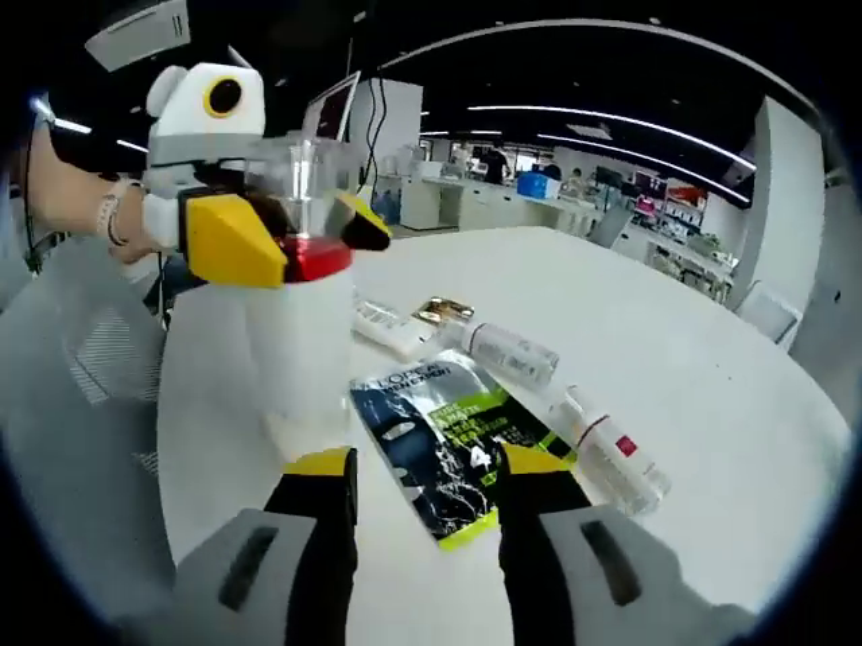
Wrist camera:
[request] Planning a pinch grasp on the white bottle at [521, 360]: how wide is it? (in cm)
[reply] 3.4 centimetres.
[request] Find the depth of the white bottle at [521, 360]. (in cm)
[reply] 24.0 centimetres.
